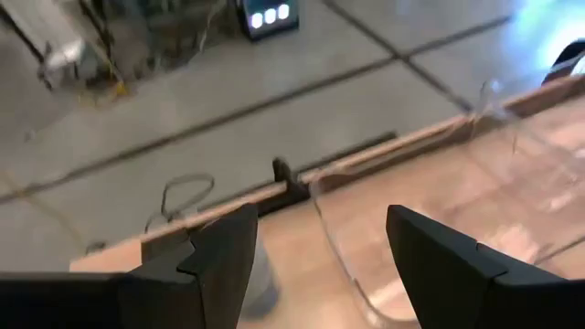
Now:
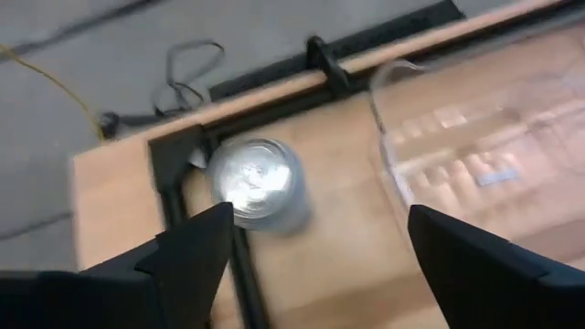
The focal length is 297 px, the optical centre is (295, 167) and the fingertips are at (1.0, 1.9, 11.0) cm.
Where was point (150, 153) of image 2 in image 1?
[141, 252]
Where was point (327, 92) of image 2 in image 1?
[289, 198]
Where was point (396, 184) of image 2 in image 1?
[343, 264]
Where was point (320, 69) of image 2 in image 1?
[283, 182]
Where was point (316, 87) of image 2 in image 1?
[280, 194]
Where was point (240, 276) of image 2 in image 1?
out of view
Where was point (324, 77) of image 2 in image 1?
[285, 187]
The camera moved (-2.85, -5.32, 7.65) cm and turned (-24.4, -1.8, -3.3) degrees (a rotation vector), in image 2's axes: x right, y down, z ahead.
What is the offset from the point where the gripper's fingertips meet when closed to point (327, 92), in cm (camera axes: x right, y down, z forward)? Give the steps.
Match in image 1: (289, 198)
Lens distortion: small
With the camera's turn undone = (289, 198) rotated by (24.4, 1.8, 3.3) degrees = (300, 68)
Shift in x = 300 − 327 = -27 px
Pixels from centre = 300 − 295 = 5 px
Depth = (focal length × move right − pixels from centre × move ahead) / shift = (297 × (-2.85) − 5 × 7.65) / (-27) = (-846.45 − 38.25) / (-27) = -884.7 / (-27) = 32.8 cm
Right of the camera = (x − centre x) × depth / focal length = (327 − 295) × 32.8 / 297 = 3.5 cm
Down from the camera = (y − centre y) × depth / focal length = (92 − 167) × 32.8 / 297 = -8.3 cm
Offset = (right, down, depth) − fingertips = (3.5, -8.3, 32.8) − (1.0, 1.9, 11.0) = (2.5, -10.2, 21.8) cm
Would closing now pinch that exact spot? no
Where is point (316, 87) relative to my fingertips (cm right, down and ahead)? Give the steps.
Match in image 1: (280, 194)
Lens distortion: small
With the camera's turn undone = (280, 194) rotated by (24.4, 1.8, 3.3) degrees = (291, 63)
Shift in x = 291 − 316 = -25 px
Pixels from centre = 291 − 295 = -4 px
Depth = (focal length × move right − pixels from centre × move ahead) / shift = (297 × (-2.85) − (-4) × 7.65) / (-25) = (-846.45 − (-30.6)) / (-25) = -815.85 / (-25) = 32.6 cm
Right of the camera = (x − centre x) × depth / focal length = (316 − 295) × 32.6 / 297 = 2.3 cm
Down from the camera = (y − centre y) × depth / focal length = (87 − 167) × 32.6 / 297 = -8.8 cm
Offset = (right, down, depth) − fingertips = (2.3, -8.8, 32.6) − (1.0, 1.9, 11.0) = (1.3, -10.7, 21.6) cm
Would closing now pinch that exact spot? no
